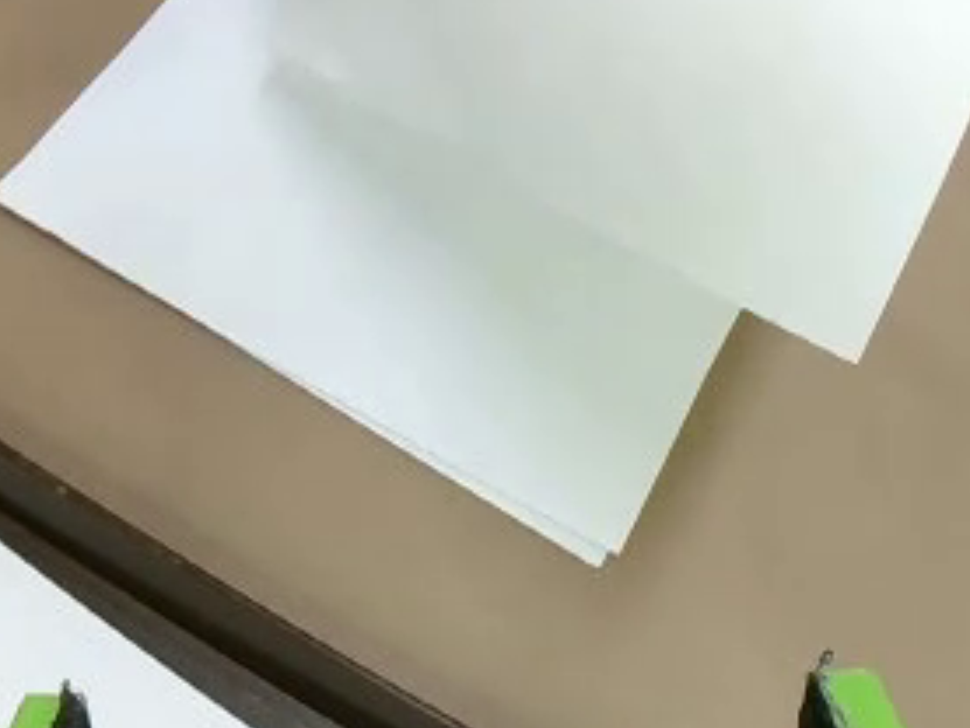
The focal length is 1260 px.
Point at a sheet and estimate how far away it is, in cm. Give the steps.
Location: (481, 330)
Opposite edges: (132, 42), (642, 495)
Size in the image = sqrt((642 - 132)**2 + (495 - 42)**2) = 682 px
True size ~ 30.0 cm
Distance from the camera = focal length * true size / size in the image = 1260 * 30.0 / 682 = 55.4 cm
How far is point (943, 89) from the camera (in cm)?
37.2
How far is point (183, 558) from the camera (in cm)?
43.6
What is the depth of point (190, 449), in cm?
48.2
